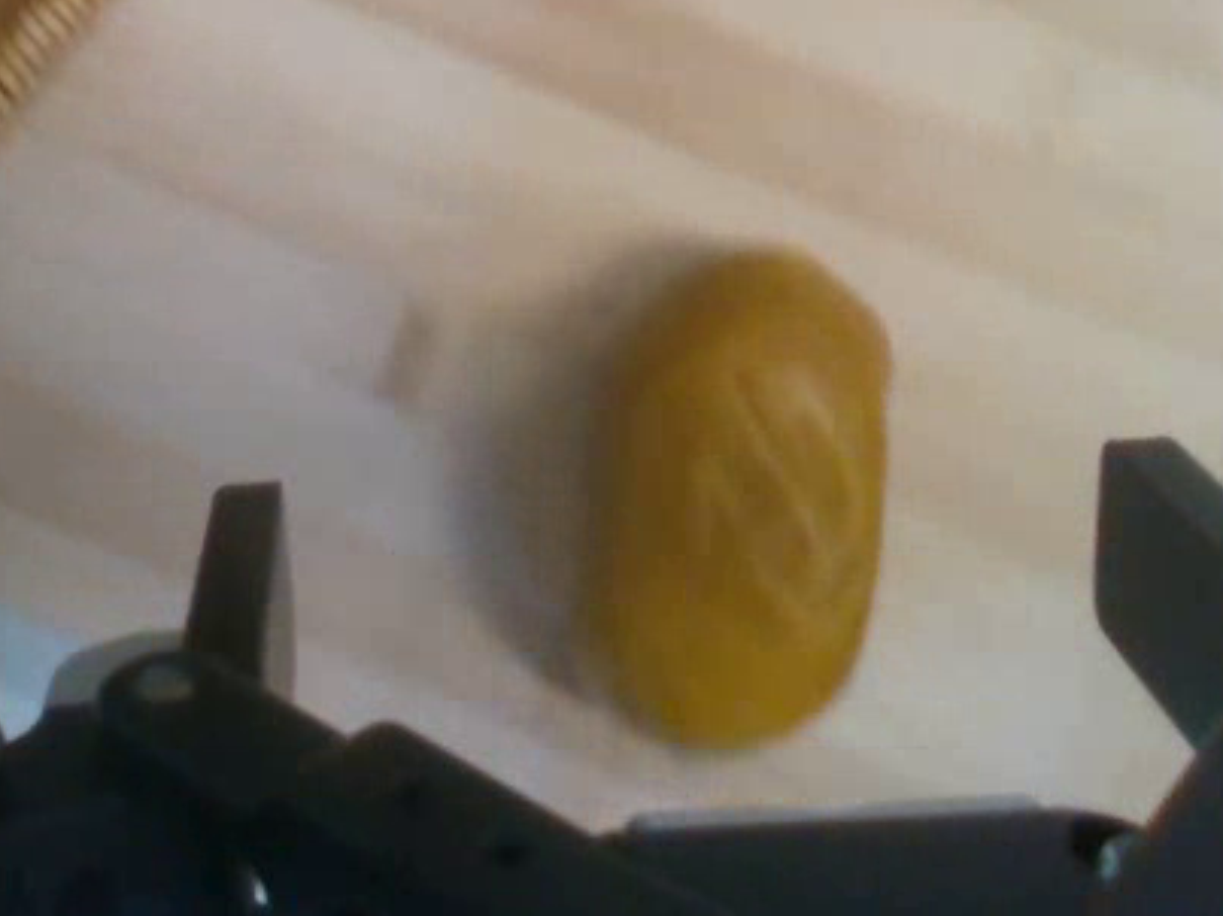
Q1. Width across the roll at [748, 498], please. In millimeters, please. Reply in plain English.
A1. From the image, the width of the roll at [748, 498] is estimated at 49 mm.

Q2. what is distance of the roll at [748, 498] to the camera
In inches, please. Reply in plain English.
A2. Measured from the camera, the roll at [748, 498] is 11.9 in away.

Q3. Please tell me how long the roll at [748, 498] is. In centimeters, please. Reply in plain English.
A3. From one end to the other, the roll at [748, 498] is roughly 8.6 cm.

